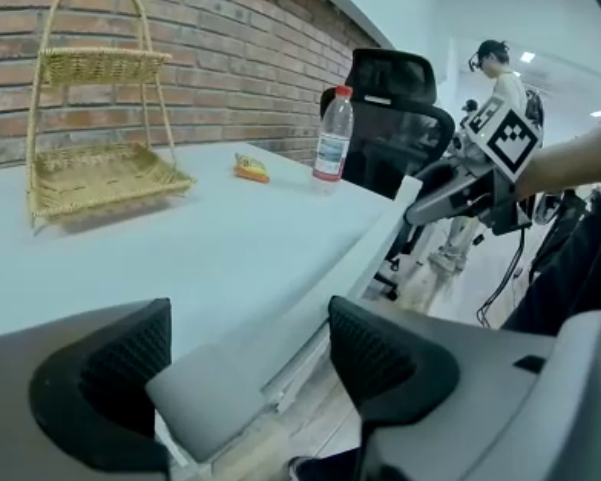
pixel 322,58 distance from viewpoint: 91.5 centimetres.
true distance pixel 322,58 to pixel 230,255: 110.9 centimetres.
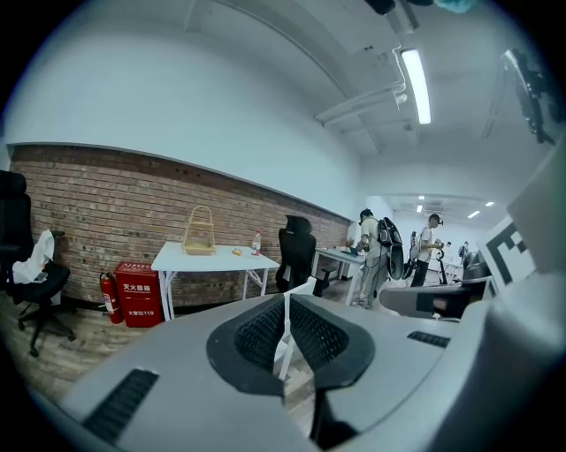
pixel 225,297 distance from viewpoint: 132.9 centimetres.
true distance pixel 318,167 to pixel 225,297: 213.1 centimetres.
